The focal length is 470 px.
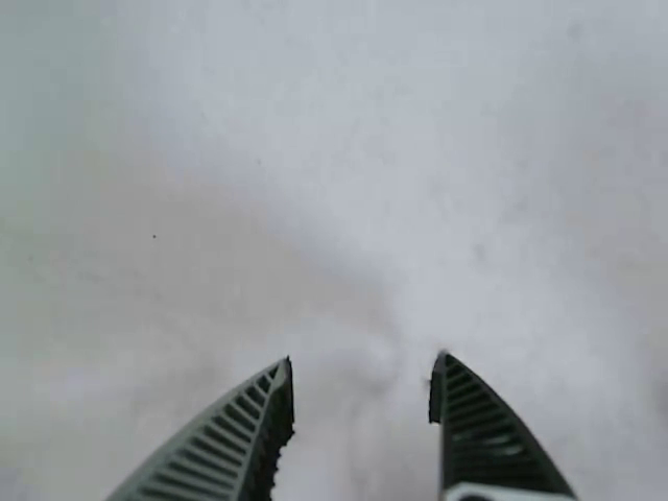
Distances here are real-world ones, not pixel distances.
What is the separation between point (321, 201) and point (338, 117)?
0.026 m

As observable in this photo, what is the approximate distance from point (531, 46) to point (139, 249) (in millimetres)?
133

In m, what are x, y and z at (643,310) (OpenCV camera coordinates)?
(0.097, 0.018, 0.149)

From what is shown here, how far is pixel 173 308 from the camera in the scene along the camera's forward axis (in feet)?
0.462

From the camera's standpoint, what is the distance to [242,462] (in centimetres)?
8.4

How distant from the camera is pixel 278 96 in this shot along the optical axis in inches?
5.51

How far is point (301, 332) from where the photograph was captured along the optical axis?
14.3cm

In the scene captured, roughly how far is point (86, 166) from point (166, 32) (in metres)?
0.045

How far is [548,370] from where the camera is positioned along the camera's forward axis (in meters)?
0.148

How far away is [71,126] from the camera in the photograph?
13.7 centimetres

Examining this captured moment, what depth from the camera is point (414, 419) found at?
0.147 meters

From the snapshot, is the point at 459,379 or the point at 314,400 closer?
the point at 459,379

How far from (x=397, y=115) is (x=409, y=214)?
30 millimetres

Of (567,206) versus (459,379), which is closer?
(459,379)

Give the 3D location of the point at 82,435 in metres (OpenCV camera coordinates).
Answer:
(-0.075, 0.055, 0.141)

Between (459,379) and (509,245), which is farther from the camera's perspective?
(509,245)

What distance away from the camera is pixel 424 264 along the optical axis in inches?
5.68

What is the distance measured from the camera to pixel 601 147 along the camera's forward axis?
146mm

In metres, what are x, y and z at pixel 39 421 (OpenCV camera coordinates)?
(-0.088, 0.050, 0.141)

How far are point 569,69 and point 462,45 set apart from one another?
0.034 metres

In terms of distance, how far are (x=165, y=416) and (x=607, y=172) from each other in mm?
154
